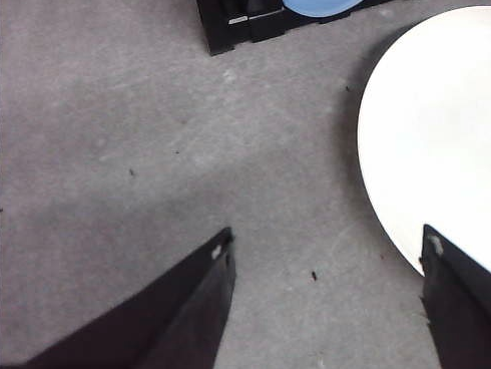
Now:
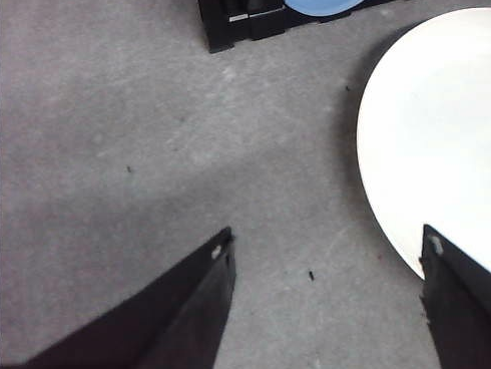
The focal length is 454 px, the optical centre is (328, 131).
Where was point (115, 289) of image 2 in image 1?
[119, 291]
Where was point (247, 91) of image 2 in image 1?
[247, 93]
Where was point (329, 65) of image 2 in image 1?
[329, 66]
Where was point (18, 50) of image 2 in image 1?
[20, 56]
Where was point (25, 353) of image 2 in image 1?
[30, 356]
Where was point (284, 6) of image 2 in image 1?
[283, 8]
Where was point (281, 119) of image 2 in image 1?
[281, 121]
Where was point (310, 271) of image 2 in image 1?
[312, 271]
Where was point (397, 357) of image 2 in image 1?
[400, 356]
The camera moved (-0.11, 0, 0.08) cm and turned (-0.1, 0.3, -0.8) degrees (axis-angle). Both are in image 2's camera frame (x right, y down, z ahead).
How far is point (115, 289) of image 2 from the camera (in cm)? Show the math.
In image 1: (119, 291)
Lens distortion: small
Without the rotation = (119, 291) rotated by (0.1, -0.3, 0.8) degrees = (114, 288)
Parallax in x = 114 − 115 = -1 px, too small to triangulate
Depth ≈ 25.2 cm
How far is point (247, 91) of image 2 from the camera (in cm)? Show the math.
In image 1: (247, 93)
Lens distortion: small
Without the rotation = (247, 93) rotated by (0.1, -0.3, 0.8) degrees = (245, 91)
Parallax in x = 245 − 247 = -2 px, too small to triangulate
Depth ≈ 30.2 cm
